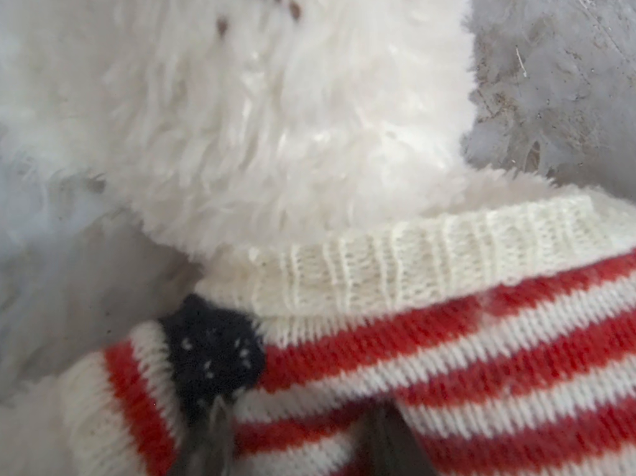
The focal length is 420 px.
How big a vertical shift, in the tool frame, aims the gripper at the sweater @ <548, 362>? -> up by 22 millimeters
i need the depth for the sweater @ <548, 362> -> 82 millimeters
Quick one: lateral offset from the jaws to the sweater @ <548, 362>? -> right by 49 millimeters
